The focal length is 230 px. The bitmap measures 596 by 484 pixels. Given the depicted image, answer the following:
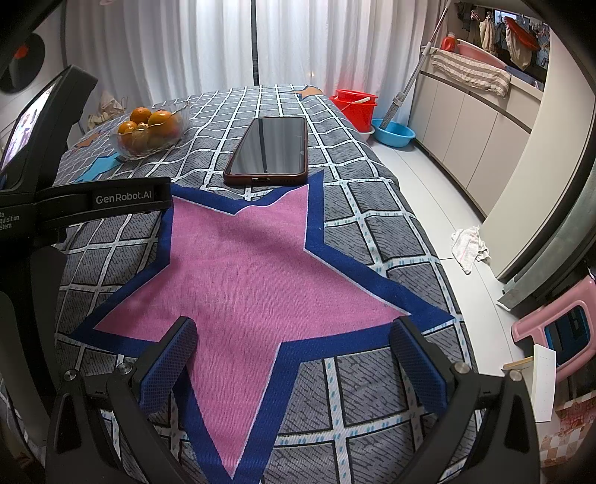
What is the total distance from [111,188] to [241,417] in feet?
0.413

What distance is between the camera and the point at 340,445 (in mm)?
73

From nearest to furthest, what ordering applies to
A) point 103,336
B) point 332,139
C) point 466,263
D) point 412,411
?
point 412,411
point 103,336
point 332,139
point 466,263

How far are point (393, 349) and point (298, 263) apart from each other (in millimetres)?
72

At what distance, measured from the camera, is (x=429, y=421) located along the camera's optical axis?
2.84 inches

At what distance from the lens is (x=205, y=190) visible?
0.562 ft

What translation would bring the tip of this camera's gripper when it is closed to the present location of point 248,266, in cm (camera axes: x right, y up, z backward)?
(-2.7, 2.9, -0.8)

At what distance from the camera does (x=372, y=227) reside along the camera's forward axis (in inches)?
5.77

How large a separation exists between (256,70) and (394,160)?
1104 mm

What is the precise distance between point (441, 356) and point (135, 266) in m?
0.186

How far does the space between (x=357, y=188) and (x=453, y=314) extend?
0.385 ft

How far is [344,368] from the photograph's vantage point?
0.321ft

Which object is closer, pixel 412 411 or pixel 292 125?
pixel 412 411

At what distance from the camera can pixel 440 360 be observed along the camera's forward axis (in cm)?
6.5

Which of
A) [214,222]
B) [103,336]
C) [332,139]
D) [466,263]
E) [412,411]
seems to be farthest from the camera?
[466,263]

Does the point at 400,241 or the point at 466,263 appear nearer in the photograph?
the point at 400,241

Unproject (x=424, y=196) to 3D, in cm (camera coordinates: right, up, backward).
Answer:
(72.7, 31.6, -108.1)

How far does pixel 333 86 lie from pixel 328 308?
1.720 meters

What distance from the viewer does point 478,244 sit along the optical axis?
844 millimetres

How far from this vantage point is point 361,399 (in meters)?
0.087

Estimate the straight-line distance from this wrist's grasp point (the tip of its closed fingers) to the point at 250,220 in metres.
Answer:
0.069

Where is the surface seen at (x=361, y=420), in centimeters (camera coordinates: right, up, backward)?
(3.1, -7.5, -8.0)

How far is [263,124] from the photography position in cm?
26.4

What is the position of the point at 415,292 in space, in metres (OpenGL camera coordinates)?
(0.072, -0.022, -0.118)

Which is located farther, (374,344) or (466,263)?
(466,263)

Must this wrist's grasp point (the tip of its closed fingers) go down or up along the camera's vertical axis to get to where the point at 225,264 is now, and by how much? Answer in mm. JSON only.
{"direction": "up", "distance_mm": 30}

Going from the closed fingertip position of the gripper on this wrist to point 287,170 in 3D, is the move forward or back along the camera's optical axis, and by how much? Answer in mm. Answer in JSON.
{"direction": "forward", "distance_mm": 61}
